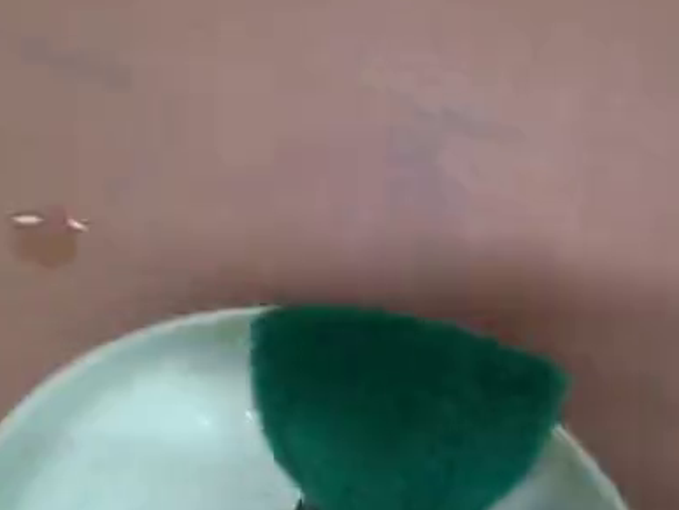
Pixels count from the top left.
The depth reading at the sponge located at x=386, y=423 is 13.1 centimeters.
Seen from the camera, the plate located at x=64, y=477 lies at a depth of 17.8 centimeters.
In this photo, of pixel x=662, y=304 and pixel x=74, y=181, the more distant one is pixel x=74, y=181.
